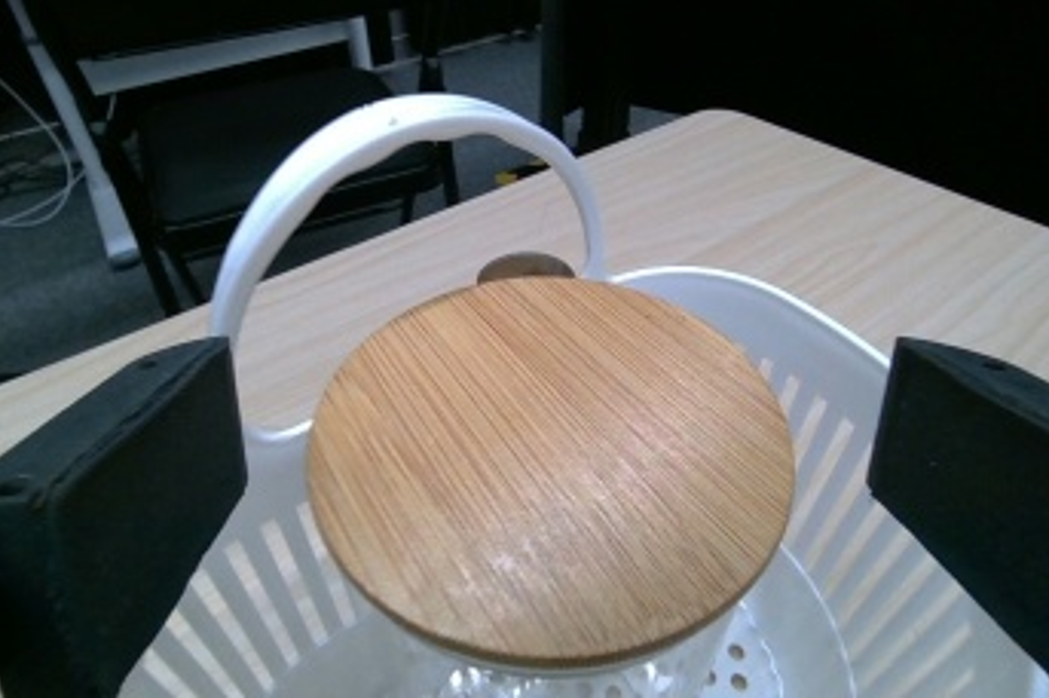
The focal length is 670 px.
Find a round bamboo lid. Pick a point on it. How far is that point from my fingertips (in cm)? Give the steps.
Where the fingertips would meet: at (555, 375), depth ≈ 11.4 cm
Round bamboo lid: at (555, 460), depth ≈ 8.8 cm
Forward = object depth − fingertip depth = 8.8 − 11.4 = -2.6 cm
Right of the fingertips ≈ -0.2 cm
Down from the fingertips ≈ 1.0 cm
Distance = √(forward² + right² + down²) = √((-2.6)² + (-0.2)² + 1.0²) = 2.8 cm
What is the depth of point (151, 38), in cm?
70.7
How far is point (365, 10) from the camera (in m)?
0.795
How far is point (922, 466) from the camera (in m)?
0.085
